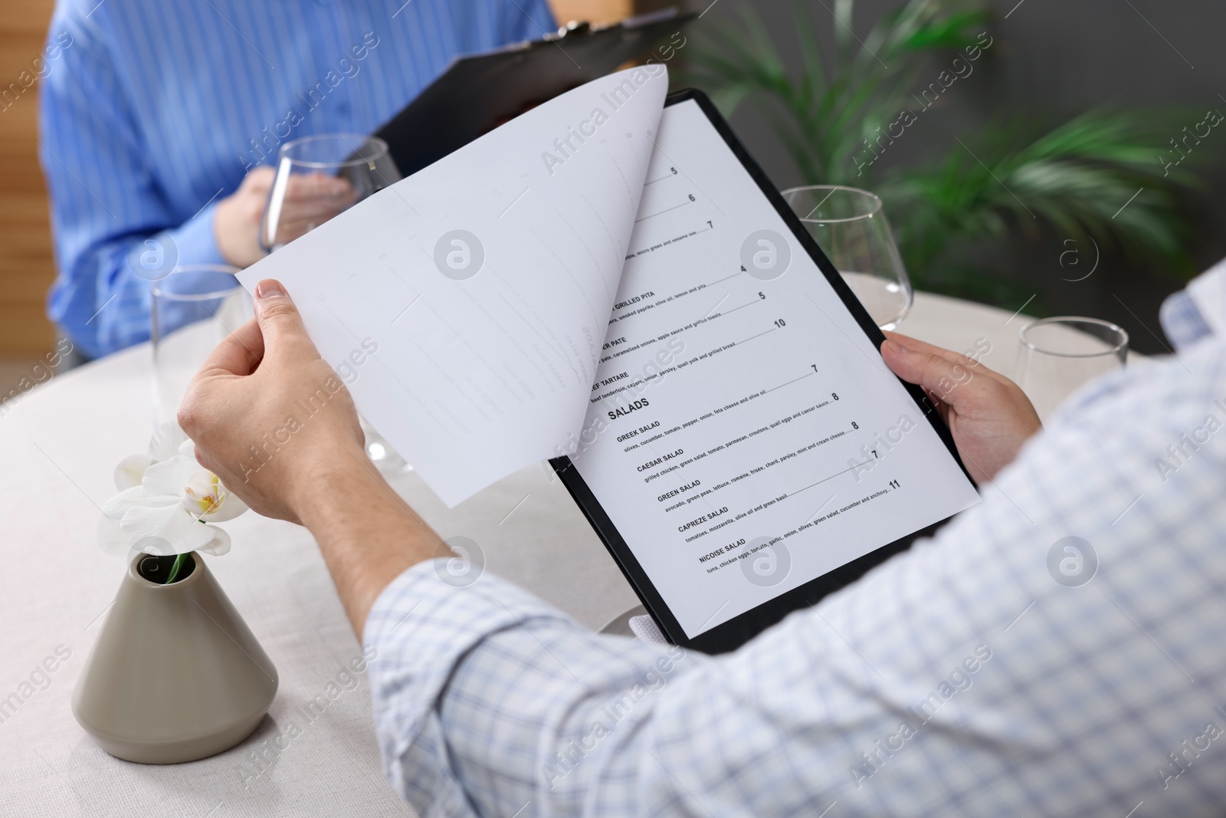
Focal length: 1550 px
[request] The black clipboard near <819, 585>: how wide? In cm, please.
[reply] Maybe 21.2 cm.
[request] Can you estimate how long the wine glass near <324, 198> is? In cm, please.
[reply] Roughly 22.2 cm at its longest.
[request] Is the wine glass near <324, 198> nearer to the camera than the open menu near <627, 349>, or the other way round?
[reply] The nearer one is the open menu.
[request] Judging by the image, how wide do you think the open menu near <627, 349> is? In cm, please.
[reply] That'd be about 23.1 cm.
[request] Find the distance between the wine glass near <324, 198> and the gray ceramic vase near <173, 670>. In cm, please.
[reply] Roughly 36.8 cm in a straight line.
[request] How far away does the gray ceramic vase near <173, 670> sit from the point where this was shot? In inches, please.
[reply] 29.5 in, roughly.
